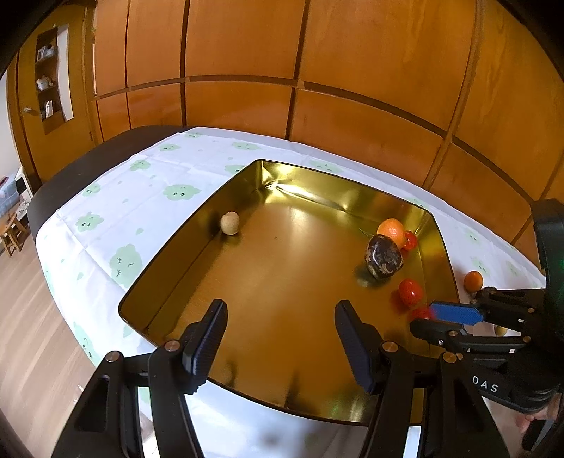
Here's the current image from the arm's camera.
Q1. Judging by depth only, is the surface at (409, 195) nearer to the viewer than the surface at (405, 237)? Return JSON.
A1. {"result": false}

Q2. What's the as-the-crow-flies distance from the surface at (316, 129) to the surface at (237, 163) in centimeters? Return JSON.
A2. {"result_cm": 23.6}

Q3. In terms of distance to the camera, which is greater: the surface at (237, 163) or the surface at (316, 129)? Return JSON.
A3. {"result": "surface at (316, 129)"}

